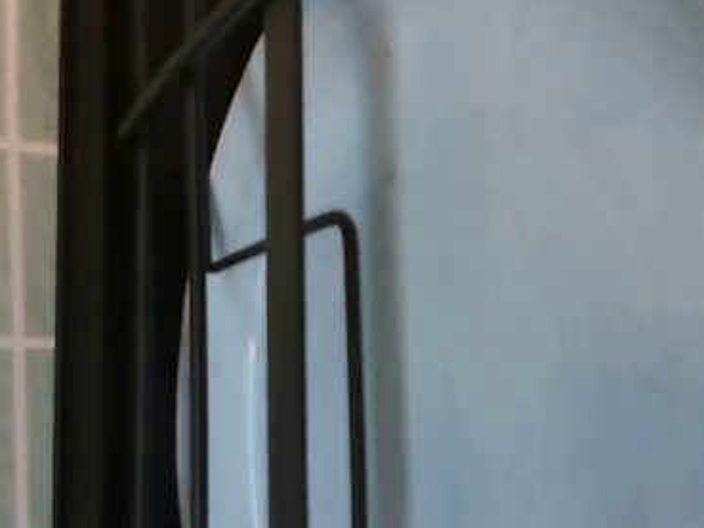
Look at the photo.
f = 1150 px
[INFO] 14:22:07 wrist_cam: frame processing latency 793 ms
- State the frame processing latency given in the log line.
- 793 ms
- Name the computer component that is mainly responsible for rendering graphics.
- The GPU (graphics processing unit)
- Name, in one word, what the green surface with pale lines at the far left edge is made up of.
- Tiles
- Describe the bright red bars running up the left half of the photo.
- The bars there are dark, almost black, rather than bright red.
- Camera-to-plate seen at <546, 254> range, in cm?
- 18.0 cm
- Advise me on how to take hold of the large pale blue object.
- Grip it gently by its edge and ease it clear of the dark bars without knocking it against them.
- Is point <632, 180> or is point <466, 294> the farther one from the camera?
- point <466, 294>
